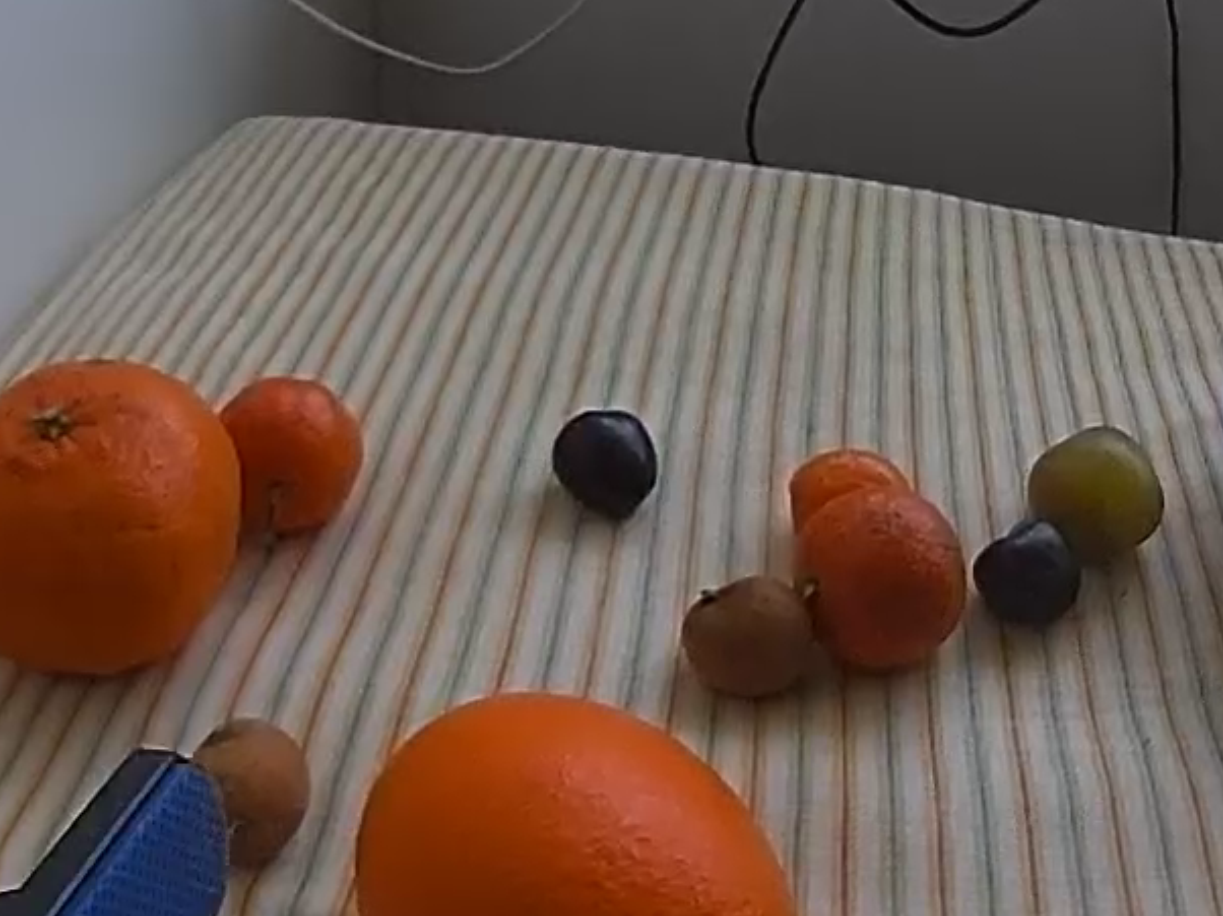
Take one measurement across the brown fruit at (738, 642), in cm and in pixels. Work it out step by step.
True size: about 2.7 cm
Edge pixels: (686, 660), (811, 619)
Apparent size = sqrt((811 - 686)^2 + (660 - 619)^2) = 132 px
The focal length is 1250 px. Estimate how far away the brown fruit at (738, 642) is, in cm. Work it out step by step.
Distance from the camera = focal length * true size / apparent size = 1250 * 2.7 / 132 = 25.6 cm
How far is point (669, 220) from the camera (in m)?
0.41
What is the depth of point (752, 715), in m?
0.26
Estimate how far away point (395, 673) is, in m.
0.25
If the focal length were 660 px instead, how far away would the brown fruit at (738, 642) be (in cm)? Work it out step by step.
Distance from the camera = focal length * true size / apparent size = 660 * 2.7 / 132 = 13.5 cm
